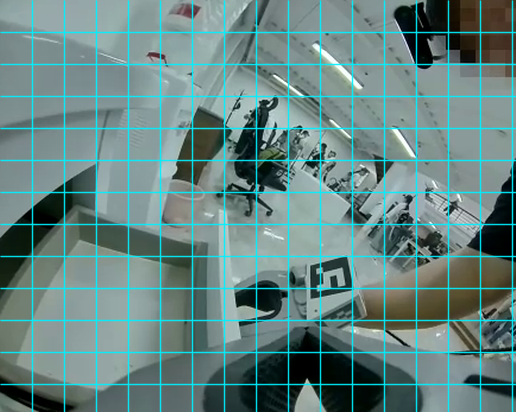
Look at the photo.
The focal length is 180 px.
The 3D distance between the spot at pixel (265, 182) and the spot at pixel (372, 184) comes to 13.9 feet.
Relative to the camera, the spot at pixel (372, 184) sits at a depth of 15.3 feet.
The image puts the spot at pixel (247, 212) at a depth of 6.8 feet.
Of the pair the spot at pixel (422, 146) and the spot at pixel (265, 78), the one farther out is the spot at pixel (265, 78).
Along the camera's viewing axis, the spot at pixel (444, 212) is 11.8 feet out.
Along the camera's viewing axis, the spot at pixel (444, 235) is 11.2 feet out.
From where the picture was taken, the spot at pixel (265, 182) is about 6.5 feet away.
